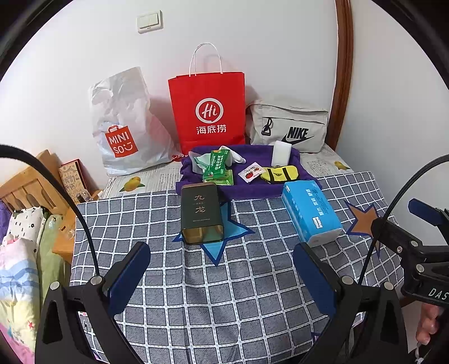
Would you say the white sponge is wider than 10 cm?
no
